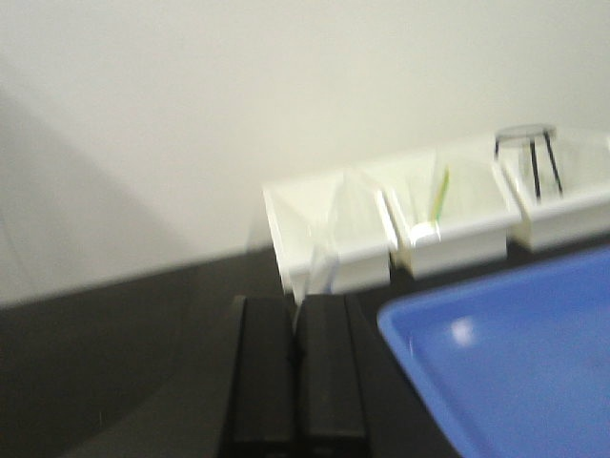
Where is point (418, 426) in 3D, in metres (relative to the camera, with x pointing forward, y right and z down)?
(0.071, 0.019, 0.033)

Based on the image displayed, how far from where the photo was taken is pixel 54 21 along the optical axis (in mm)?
740

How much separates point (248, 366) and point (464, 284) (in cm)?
53.1

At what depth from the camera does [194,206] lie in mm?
833

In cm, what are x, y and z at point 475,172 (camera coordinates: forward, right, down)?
(64.8, 25.4, -5.3)

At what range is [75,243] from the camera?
2.718 ft

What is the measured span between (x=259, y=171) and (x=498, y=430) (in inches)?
22.69

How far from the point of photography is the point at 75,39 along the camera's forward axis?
751mm

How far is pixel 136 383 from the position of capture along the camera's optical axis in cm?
50.9

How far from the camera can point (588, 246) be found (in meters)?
0.594

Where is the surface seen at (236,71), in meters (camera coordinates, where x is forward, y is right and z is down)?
(0.785, -0.092, -0.234)

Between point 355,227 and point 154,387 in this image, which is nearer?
point 154,387

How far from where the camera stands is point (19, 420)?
1.603 feet

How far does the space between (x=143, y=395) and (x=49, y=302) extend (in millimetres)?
409

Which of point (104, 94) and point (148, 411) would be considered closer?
point (148, 411)

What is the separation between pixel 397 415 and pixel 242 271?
687mm

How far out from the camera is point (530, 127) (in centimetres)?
85.8

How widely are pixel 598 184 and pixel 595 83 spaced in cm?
31.4

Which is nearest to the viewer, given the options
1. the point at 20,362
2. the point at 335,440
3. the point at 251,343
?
the point at 335,440

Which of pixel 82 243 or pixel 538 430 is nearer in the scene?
pixel 538 430

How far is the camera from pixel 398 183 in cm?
78.9

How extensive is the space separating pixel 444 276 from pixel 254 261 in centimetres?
31.8

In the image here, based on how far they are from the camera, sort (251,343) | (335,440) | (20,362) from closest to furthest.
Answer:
(335,440)
(251,343)
(20,362)
